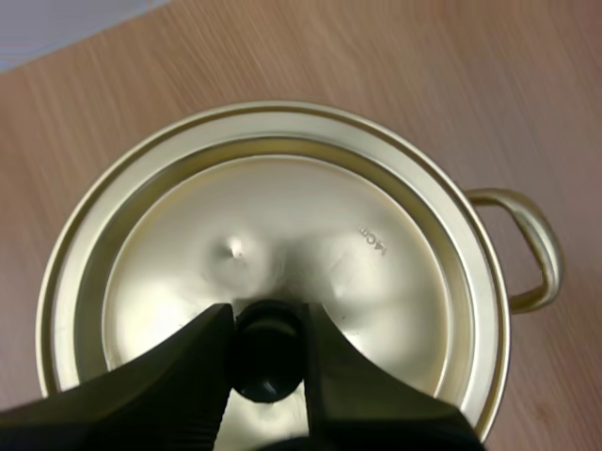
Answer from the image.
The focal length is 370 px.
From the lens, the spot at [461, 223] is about 0.139 metres away.
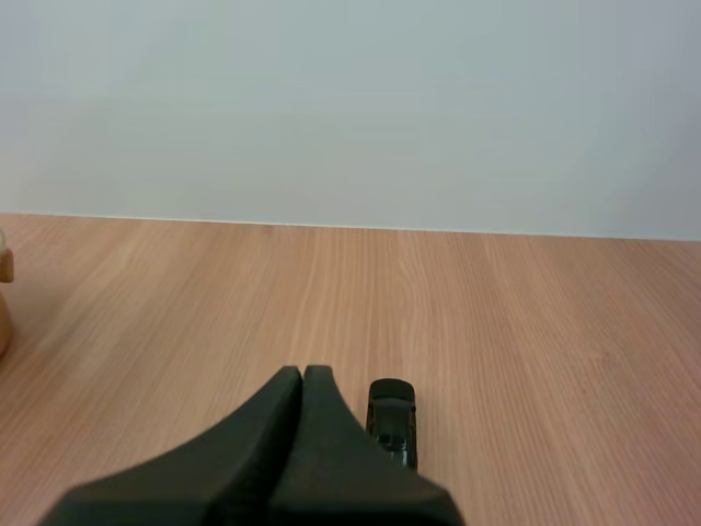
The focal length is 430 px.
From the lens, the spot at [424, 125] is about 0.374 metres away.
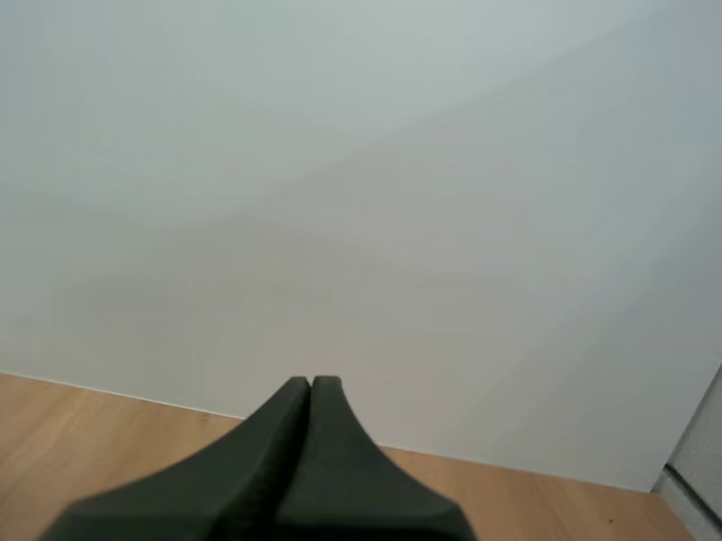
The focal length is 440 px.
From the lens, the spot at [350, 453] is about 0.074 metres away.
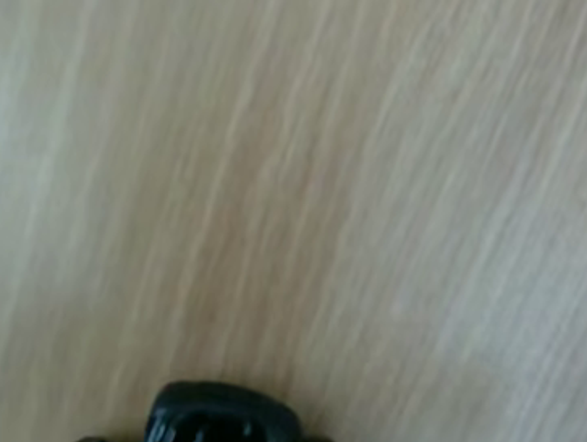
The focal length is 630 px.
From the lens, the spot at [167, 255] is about 0.116 metres away.
